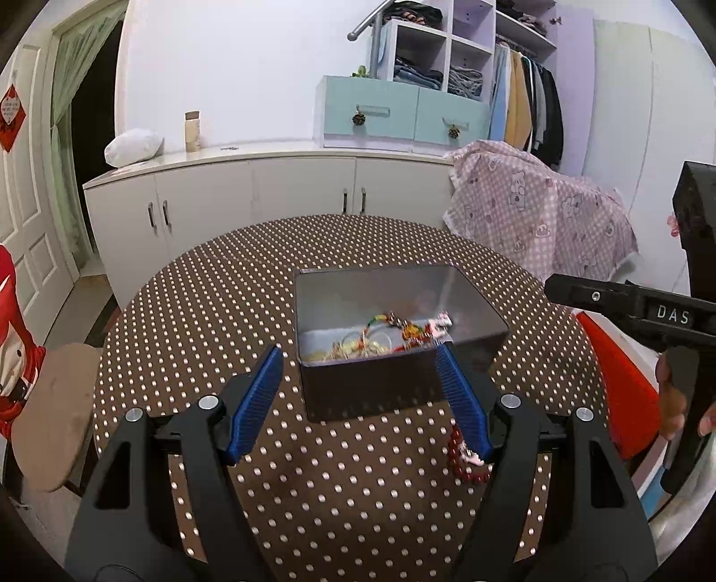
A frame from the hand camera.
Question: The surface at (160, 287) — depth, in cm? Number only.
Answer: 27.7

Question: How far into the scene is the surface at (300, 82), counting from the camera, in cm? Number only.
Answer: 106.2

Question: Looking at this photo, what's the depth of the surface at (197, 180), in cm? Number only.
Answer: 81.1

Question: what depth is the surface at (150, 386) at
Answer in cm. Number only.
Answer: 16.7

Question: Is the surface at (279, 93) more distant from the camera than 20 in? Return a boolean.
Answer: True

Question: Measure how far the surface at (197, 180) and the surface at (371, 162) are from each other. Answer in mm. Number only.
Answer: 633

